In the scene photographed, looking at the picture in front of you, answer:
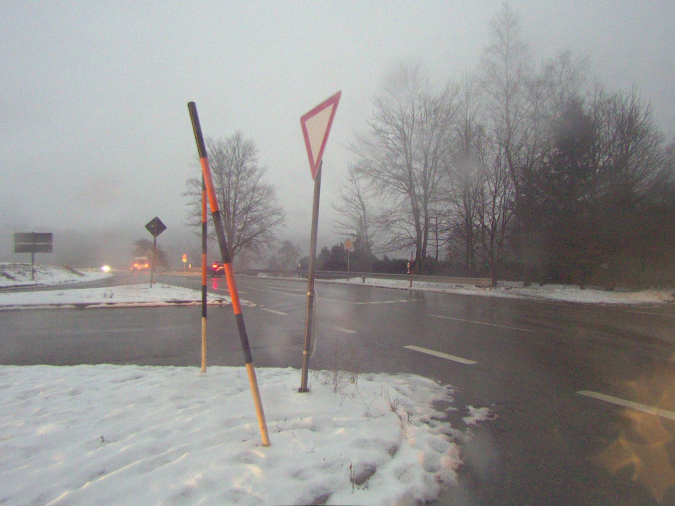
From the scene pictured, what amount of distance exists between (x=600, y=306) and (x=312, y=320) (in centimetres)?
1014

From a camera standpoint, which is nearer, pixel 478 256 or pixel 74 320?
pixel 74 320

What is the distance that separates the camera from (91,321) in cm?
824

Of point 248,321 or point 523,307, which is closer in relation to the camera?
point 248,321

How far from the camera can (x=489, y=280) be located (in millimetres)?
25026

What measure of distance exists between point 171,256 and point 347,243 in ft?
139

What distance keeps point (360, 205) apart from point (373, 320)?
80.1 feet

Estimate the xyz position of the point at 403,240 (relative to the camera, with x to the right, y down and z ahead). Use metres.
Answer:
(4.84, -0.85, 30.72)

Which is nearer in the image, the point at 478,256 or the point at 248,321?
the point at 248,321

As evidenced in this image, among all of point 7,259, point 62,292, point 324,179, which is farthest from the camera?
point 7,259

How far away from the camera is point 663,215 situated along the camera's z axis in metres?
26.1

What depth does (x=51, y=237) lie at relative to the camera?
27963 millimetres

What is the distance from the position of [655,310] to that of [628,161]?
15.2 meters

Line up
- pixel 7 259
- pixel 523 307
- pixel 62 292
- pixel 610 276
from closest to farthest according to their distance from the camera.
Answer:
pixel 62 292
pixel 523 307
pixel 610 276
pixel 7 259

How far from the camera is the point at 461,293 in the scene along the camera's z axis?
2146cm

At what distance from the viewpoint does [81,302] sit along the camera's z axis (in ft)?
35.5

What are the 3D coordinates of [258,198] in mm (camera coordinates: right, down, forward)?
(-8692, -5786, 45522)

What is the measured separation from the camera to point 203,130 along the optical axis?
255cm

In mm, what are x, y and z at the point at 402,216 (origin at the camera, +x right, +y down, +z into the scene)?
(4481, -2415, 28998)

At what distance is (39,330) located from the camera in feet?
23.3

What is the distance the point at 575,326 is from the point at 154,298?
36.0ft

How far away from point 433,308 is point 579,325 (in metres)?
3.82

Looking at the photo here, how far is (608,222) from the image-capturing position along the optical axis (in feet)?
82.2
